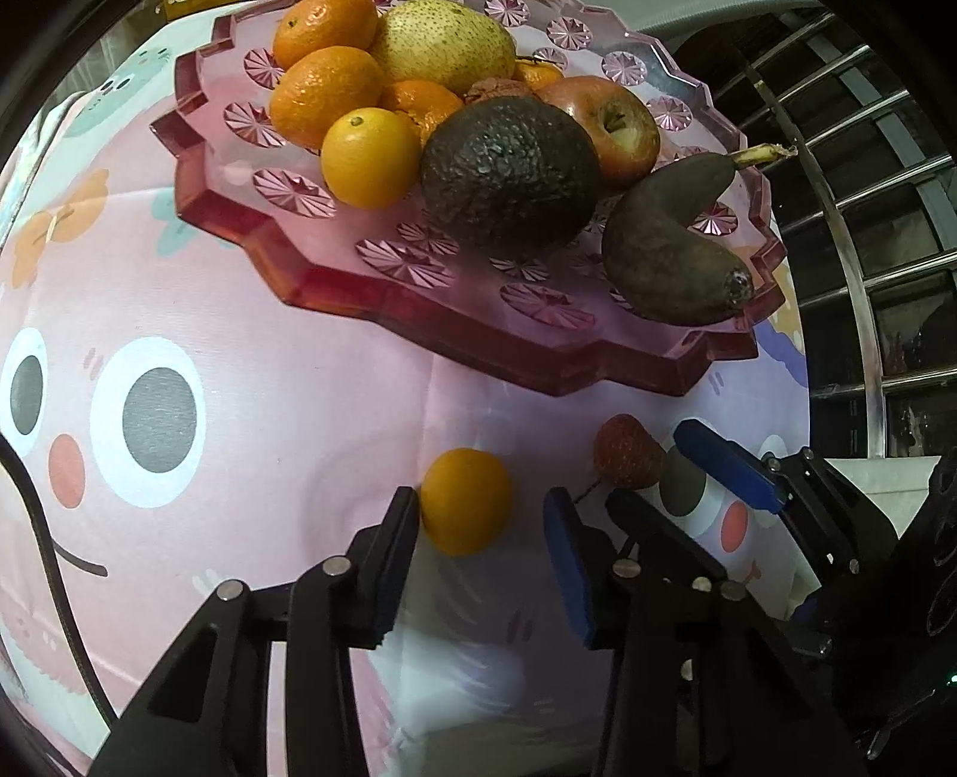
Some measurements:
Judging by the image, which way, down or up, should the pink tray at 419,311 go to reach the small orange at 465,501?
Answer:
down
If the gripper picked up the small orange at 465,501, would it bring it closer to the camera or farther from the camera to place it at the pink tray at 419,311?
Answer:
closer
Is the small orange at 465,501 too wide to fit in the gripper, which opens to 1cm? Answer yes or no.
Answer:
yes
